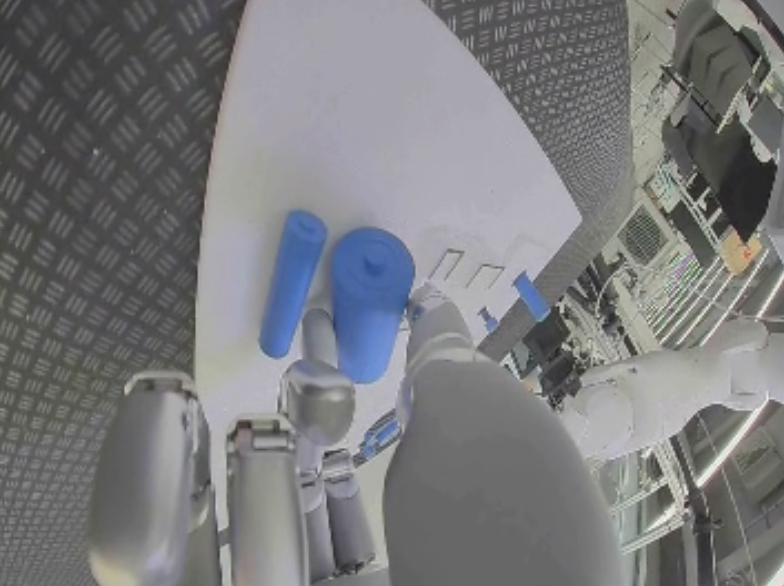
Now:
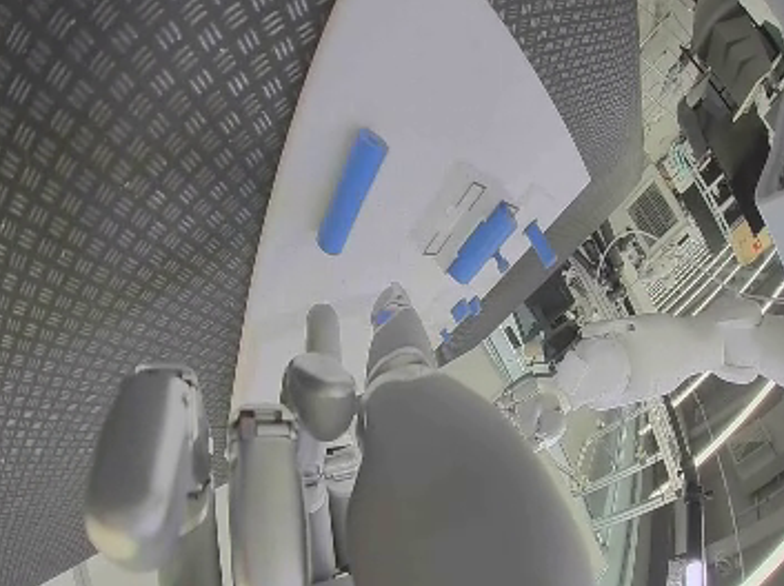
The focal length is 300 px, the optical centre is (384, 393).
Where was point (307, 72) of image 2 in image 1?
[210, 153]
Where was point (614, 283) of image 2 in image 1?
[609, 315]
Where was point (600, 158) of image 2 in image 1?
[592, 196]
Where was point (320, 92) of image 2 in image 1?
[231, 175]
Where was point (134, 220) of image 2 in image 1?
[46, 349]
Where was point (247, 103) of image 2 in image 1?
[141, 206]
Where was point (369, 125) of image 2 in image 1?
[304, 203]
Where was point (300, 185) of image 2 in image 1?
[228, 286]
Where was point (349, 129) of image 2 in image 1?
[278, 213]
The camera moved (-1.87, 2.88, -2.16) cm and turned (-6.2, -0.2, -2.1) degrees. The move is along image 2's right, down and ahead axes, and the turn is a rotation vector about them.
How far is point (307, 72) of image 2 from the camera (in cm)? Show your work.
Same point in image 1: (210, 153)
Lens distortion: too large to triangulate
Depth by eye ≈ 8.0 cm
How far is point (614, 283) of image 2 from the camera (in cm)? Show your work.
Same point in image 1: (609, 315)
Lens distortion: too large to triangulate
Depth by eye ≈ 63.4 cm
